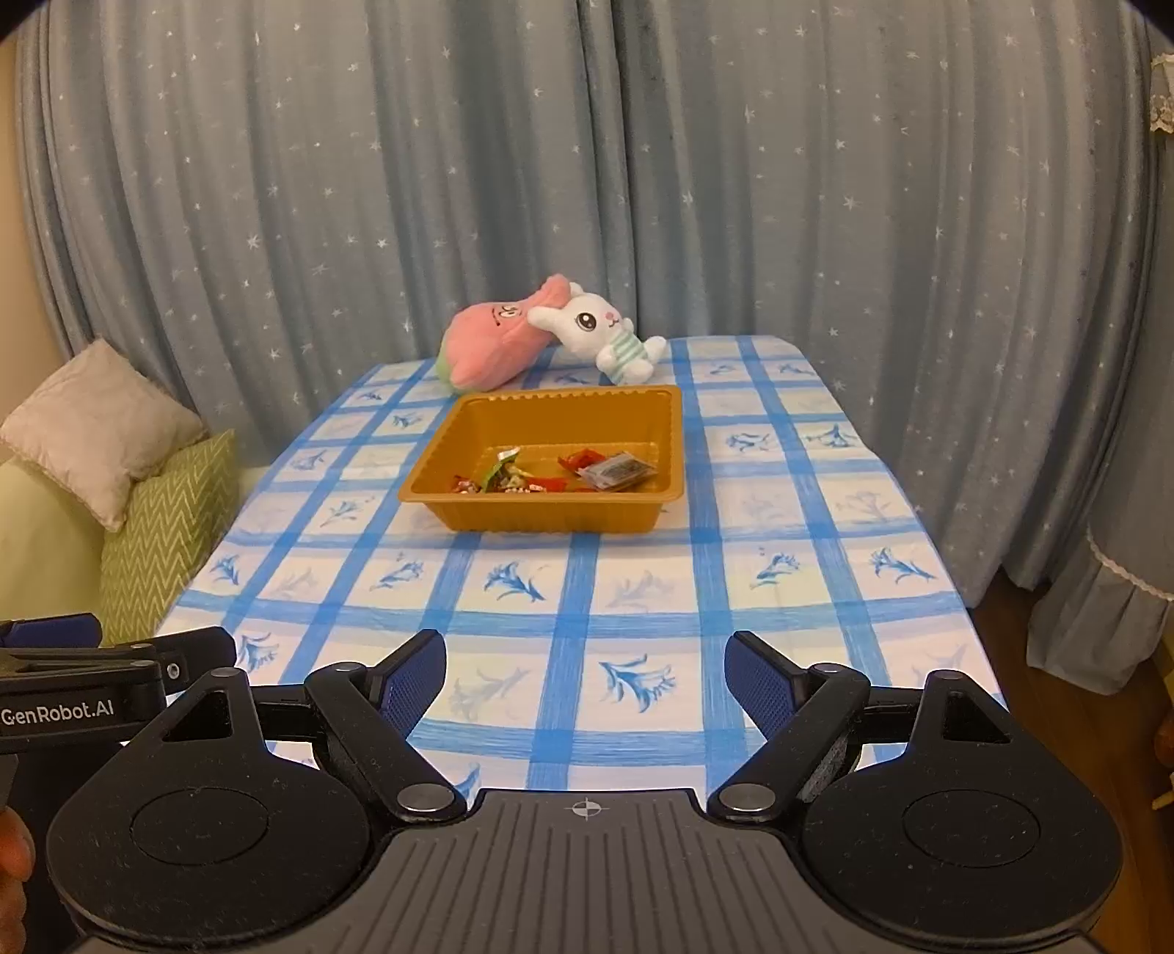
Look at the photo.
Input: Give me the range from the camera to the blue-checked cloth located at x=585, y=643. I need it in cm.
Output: 42.5 centimeters.
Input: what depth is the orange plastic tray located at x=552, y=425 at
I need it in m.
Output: 0.659 meters.
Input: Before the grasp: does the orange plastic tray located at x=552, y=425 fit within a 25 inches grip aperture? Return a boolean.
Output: True
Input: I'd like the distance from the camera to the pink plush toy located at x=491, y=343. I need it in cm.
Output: 76.3 centimeters.
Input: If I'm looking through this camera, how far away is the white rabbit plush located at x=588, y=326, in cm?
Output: 72.5 centimeters.
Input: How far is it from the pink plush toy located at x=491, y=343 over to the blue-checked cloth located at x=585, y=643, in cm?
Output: 50.2 centimeters.
